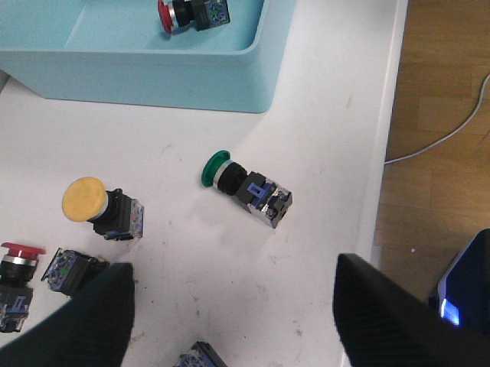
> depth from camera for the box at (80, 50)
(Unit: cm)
I'd estimate 33.8 cm.
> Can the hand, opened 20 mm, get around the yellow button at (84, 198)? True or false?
false
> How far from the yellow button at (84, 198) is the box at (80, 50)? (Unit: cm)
It's about 13.6 cm.
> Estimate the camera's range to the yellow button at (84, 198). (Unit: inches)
11.8 in or so.
